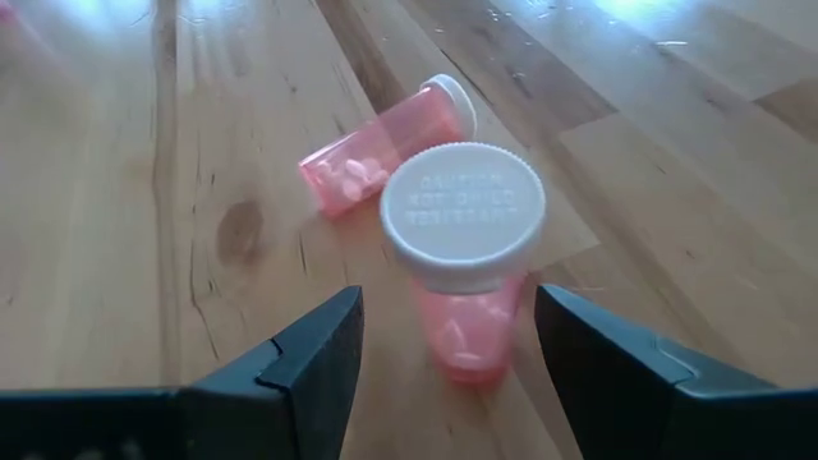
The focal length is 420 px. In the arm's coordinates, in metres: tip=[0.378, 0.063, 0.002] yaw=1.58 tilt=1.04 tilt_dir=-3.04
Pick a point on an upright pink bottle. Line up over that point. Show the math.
Upright pink bottle: pixel (460, 260)
Spot straight below the gripper: (457, 301)
Error right in the picture ≈ 0.004 m
Error up in the picture ≈ -0.020 m, ignoring height (the point only appears above the landing spot because of the viewpoint)
Picture right, in the arm's axes = (cos(yaw), sin(yaw)) = (cos(1.58), sin(1.58)) = (-0.009, 1.000)
Picture up, in the arm's axes = (-sin(yaw), cos(yaw)) = (-1.000, -0.009)
Move = error right × picture right + error up × picture up = 0.004 × (-0.009, 1.000) + (-0.020) × (-1.000, -0.009) = (0.020, 0.004) m
Target = tip + move = (0.378, 0.063) + (0.020, 0.004) = (0.398, 0.067) m
Distance to move = √(0.020² + 0.004²) = 0.02040 m
Lined up to begin with (within 0.02 m)? 0.02040 ≥ 0.02, so no
